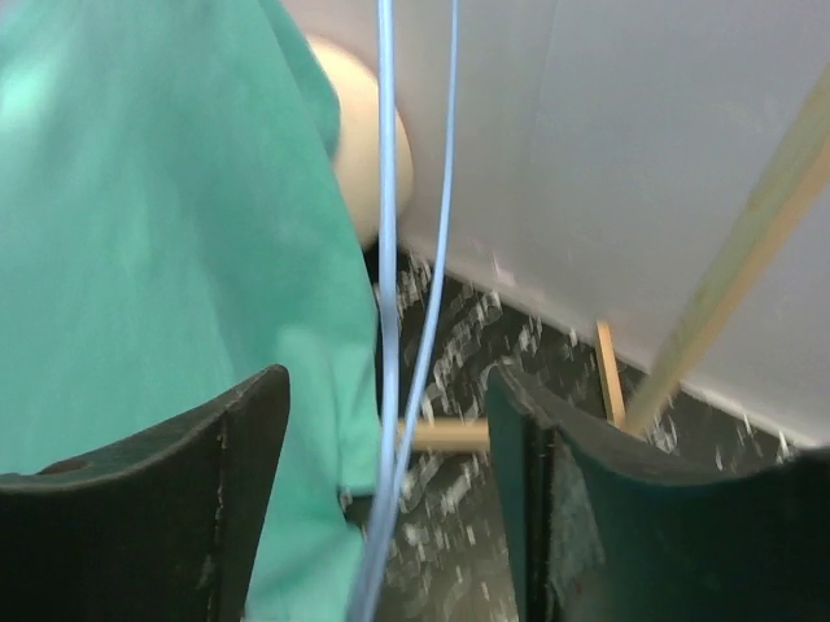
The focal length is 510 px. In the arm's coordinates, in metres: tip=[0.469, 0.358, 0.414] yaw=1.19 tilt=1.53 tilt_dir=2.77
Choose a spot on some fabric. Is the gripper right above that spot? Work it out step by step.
Fabric: at (179, 252)
Where the gripper would land: (458, 594)
Error right in the picture ≈ -0.134 m
Error up in the picture ≈ 0.131 m
Picture right, in the arm's axes = (cos(yaw), sin(yaw)) = (cos(1.19), sin(1.19)) = (0.372, 0.928)
Picture up, in the arm's axes = (-sin(yaw), cos(yaw)) = (-0.928, 0.372)
Move = error right × picture right + error up × picture up = -0.134 × (0.372, 0.928) + 0.131 × (-0.928, 0.372) = (-0.171, -0.076) m
Target = tip + move = (0.469, 0.358) + (-0.171, -0.076) = (0.298, 0.282) m
Length of the move = √((-0.171)² + (-0.076)²) = 0.187 m
Lined up (within 0.02 m)? 0.187 ≥ 0.02, so no
